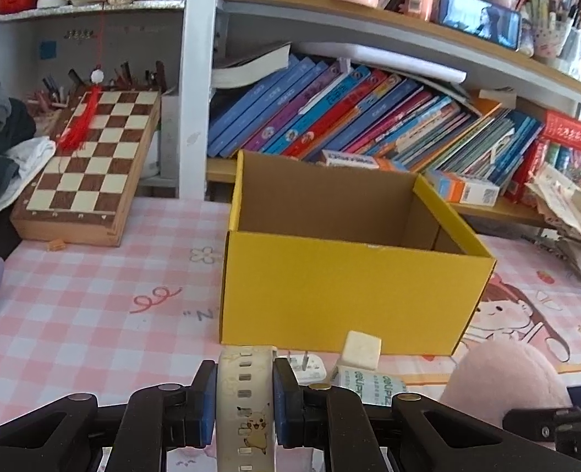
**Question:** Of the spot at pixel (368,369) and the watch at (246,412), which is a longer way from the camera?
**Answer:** spot at pixel (368,369)

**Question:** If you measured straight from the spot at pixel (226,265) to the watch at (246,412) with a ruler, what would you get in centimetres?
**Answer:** 21.6

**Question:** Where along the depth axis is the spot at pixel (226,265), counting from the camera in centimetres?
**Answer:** 32.4

